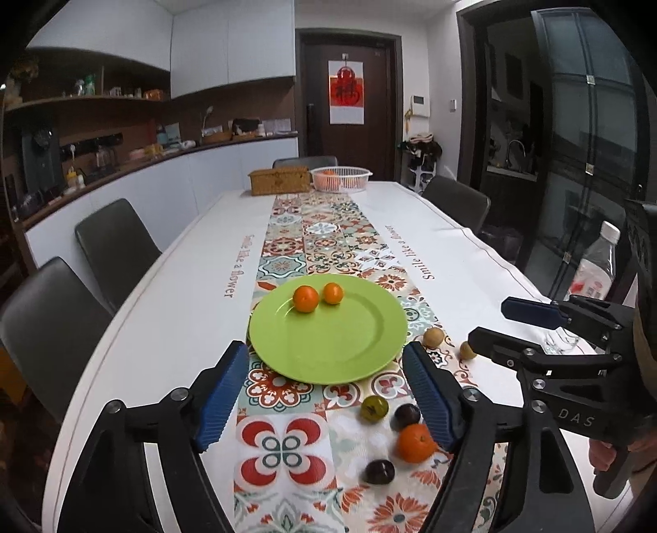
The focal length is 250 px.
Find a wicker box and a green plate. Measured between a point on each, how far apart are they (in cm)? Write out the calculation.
Wicker box: at (279, 181), depth ≈ 98.9 cm
Green plate: at (329, 345), depth ≈ 32.7 cm
Difference across the image ≈ 53.3 cm
Depth difference = 98.9 - 32.7 = 66.2 cm
Total distance = √(difference across the image² + depth difference²) = √(53.3² + 66.2²) = 85.0 cm
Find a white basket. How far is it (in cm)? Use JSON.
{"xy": [341, 178], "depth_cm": 95.3}
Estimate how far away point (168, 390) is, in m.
0.259
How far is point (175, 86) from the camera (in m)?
1.279
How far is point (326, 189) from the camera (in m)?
1.011
